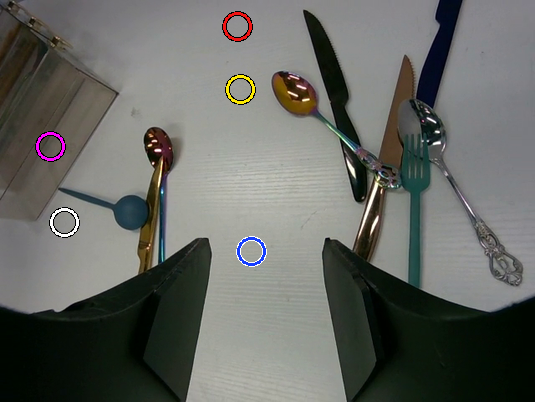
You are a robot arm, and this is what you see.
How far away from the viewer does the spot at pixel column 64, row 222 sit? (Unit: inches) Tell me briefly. 17.4 inches.
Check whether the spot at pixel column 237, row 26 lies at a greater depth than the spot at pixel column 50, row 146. no
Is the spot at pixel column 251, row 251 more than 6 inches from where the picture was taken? yes
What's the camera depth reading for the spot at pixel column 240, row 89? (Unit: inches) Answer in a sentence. Its depth is about 14.4 inches.
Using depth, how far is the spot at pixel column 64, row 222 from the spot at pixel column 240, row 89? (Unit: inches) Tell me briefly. ~11.8 inches
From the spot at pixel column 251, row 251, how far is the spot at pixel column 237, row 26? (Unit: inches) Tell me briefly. approx 10.2 inches
